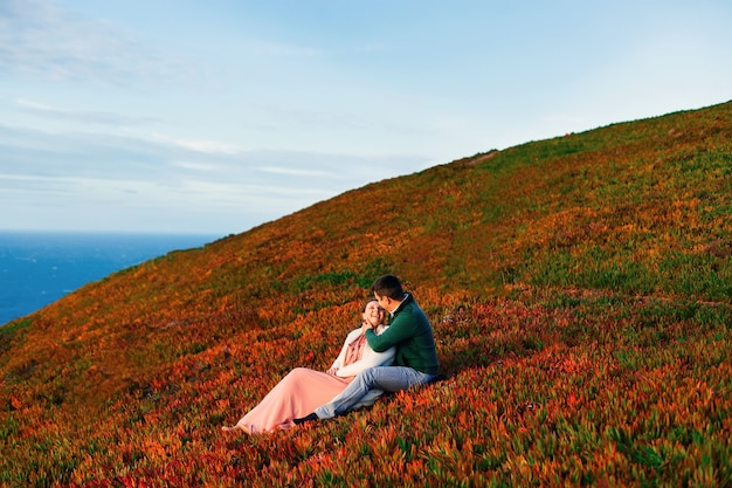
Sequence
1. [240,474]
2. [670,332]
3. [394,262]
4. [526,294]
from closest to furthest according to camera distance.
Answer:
[240,474]
[670,332]
[526,294]
[394,262]

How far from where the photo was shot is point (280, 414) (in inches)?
269

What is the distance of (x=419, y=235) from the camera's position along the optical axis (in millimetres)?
23062

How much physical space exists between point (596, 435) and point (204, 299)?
1808 centimetres

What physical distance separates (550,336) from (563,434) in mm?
4247

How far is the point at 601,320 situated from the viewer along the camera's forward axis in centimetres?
923

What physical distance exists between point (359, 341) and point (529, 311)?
4.52 metres

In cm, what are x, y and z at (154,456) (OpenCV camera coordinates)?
(-270, 272, 640)

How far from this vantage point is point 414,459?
4.57 metres

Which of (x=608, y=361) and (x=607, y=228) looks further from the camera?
(x=607, y=228)

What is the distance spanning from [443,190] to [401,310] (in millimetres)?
23820

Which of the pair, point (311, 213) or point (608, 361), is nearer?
point (608, 361)

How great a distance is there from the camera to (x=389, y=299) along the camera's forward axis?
7207mm

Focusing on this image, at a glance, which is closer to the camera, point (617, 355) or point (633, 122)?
point (617, 355)

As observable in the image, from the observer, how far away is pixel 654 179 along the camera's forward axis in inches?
800

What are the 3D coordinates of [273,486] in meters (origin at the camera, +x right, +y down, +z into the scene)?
(-0.86, 2.23, 4.61)

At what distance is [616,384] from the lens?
5.39 metres

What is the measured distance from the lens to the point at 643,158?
23.8 meters

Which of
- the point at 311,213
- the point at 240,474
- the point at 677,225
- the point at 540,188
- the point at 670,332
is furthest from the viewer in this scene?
the point at 311,213

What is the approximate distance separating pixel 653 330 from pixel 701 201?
1091 cm

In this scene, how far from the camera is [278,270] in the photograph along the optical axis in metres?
22.2

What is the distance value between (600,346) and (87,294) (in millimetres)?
28621

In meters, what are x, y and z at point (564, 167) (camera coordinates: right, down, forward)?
(10.79, -4.14, 27.22)
